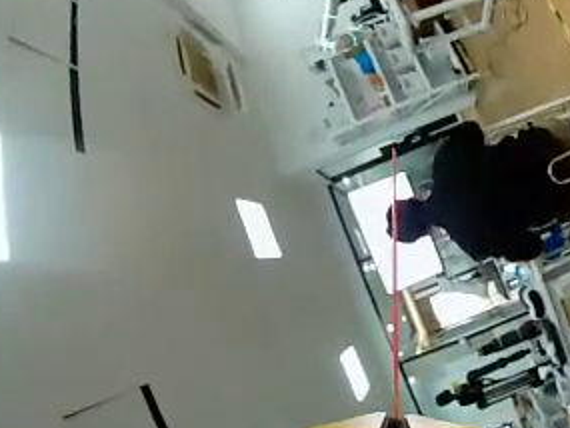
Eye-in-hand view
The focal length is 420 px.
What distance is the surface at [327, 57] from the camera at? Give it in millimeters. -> 4797 mm.
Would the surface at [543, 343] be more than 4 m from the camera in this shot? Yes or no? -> No.
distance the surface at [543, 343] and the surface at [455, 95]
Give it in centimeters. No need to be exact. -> 351 cm.
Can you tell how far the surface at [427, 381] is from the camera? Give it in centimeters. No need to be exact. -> 556 cm.
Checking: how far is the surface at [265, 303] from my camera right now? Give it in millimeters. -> 3538 mm.
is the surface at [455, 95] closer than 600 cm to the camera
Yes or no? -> Yes.
